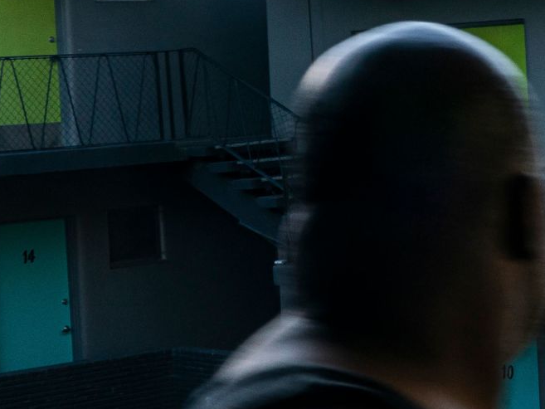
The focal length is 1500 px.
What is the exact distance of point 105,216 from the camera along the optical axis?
22529mm

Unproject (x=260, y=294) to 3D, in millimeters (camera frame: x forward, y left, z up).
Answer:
(24391, 194, -1452)

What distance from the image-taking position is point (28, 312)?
22052mm

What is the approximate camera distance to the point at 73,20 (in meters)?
22.0

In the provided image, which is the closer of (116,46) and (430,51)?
(430,51)

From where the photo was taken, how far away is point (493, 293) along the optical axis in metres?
1.11

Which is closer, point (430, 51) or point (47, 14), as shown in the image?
point (430, 51)

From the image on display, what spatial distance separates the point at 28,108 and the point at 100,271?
8.63 feet

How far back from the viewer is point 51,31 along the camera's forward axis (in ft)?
72.5

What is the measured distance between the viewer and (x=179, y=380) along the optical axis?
20933mm

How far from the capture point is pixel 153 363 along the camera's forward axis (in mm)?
20974

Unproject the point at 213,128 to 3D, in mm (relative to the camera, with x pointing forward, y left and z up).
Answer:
(22862, 885, 1154)

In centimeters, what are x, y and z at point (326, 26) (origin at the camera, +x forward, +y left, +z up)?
(2021, -72, 239)

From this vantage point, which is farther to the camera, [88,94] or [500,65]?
[88,94]

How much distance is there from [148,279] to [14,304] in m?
2.09

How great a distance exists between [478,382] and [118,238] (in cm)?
2178

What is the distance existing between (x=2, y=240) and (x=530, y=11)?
8.56 meters

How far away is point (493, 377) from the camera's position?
1.13m

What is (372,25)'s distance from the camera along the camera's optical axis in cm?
1979

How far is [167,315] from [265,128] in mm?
3219

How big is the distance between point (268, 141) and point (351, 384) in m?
20.1
